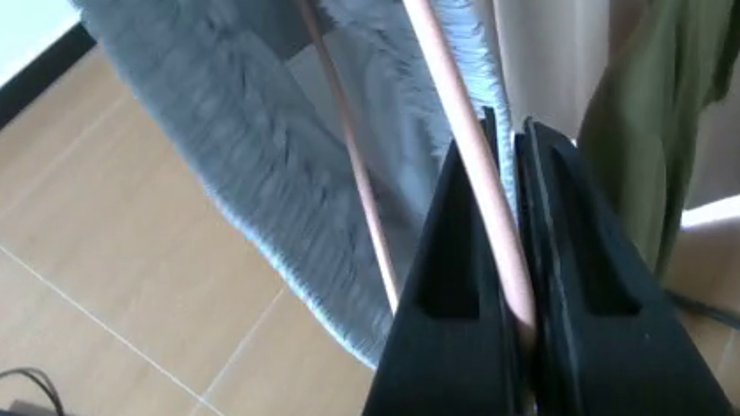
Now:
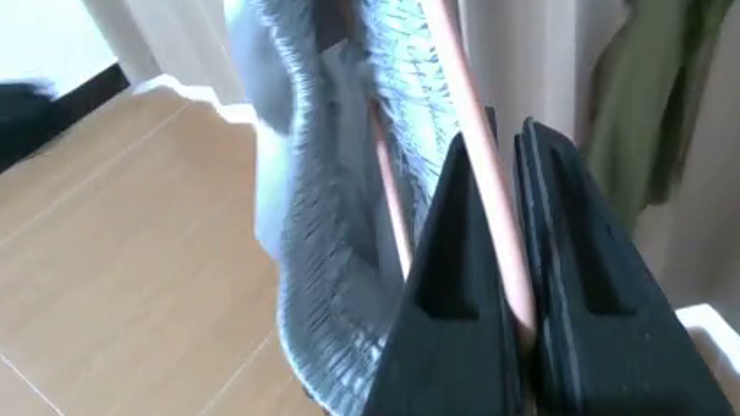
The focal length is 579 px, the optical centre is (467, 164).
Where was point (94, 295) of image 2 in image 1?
[132, 225]
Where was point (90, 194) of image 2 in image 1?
[112, 127]
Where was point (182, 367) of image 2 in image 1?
[227, 288]
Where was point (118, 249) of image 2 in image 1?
[148, 179]
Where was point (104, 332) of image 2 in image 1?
[148, 260]
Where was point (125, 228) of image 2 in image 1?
[152, 158]
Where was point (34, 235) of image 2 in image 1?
[64, 171]
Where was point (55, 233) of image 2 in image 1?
[84, 168]
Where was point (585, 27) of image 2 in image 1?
out of view
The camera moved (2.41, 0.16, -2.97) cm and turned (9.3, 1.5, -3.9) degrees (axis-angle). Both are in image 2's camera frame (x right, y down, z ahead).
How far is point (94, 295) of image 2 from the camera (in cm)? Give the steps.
In image 1: (132, 225)
Lens distortion: small
Corrected for the turn = (132, 225) rotated by (-9.3, -1.5, 3.9) degrees = (95, 299)
Disparity in y = 299 − 295 = 4 px, too small to triangulate
Estimated depth ≈ 130.3 cm
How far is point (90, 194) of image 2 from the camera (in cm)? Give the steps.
In image 1: (112, 127)
Lens distortion: small
Corrected for the turn = (112, 127) rotated by (-9.3, -1.5, 3.9) degrees = (91, 196)
Disparity in y = 196 − 194 = 2 px, too small to triangulate
Estimated depth ≈ 149.4 cm
